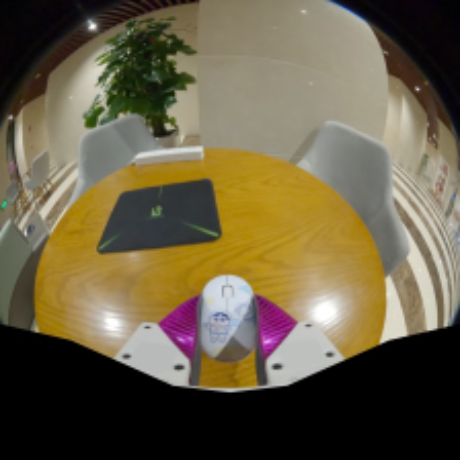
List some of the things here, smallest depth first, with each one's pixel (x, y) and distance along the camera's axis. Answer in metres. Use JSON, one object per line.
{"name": "black mouse pad", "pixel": [161, 216], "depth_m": 0.342}
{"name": "white box", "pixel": [177, 155], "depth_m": 0.518}
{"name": "gray chair", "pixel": [356, 165], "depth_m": 0.794}
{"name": "gray chair", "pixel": [109, 148], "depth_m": 0.855}

